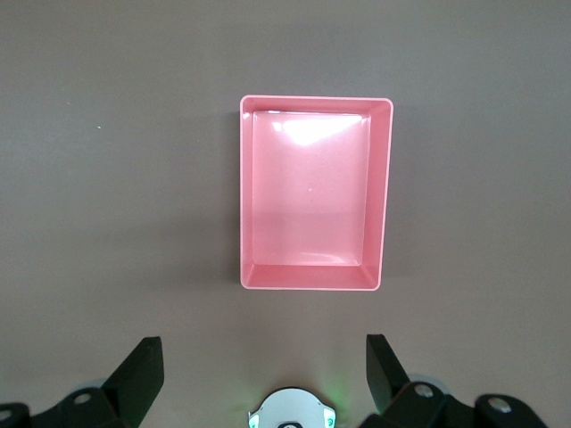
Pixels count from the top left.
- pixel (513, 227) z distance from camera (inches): 26.5
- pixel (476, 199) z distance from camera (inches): 26.1
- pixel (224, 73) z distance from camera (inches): 24.4
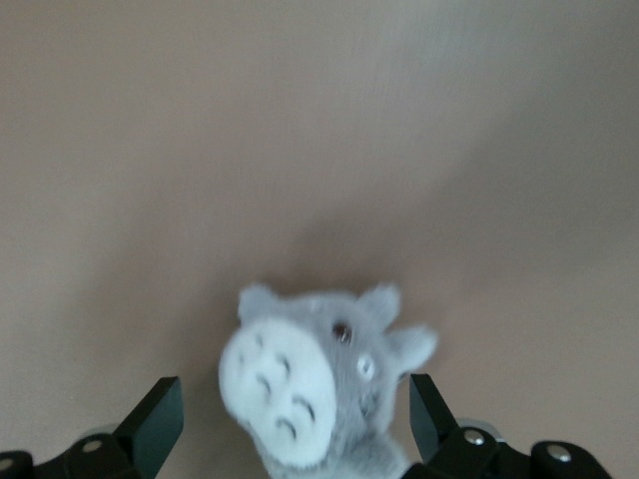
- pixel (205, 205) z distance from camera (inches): 9.1
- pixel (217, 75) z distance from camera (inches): 8.7
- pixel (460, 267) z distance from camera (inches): 8.9
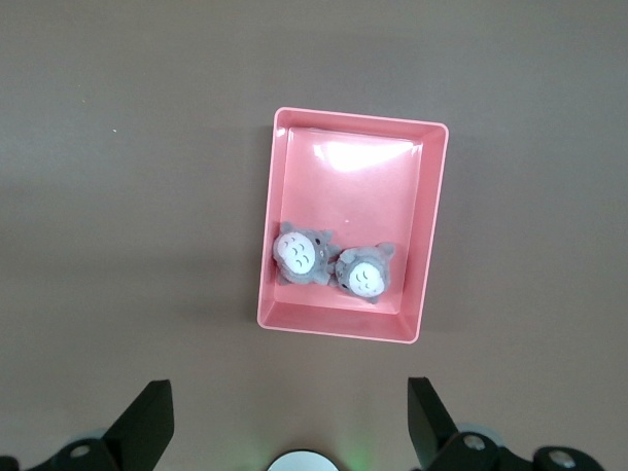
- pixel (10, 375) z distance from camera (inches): 28.6
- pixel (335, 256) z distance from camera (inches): 26.2
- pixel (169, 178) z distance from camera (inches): 26.2
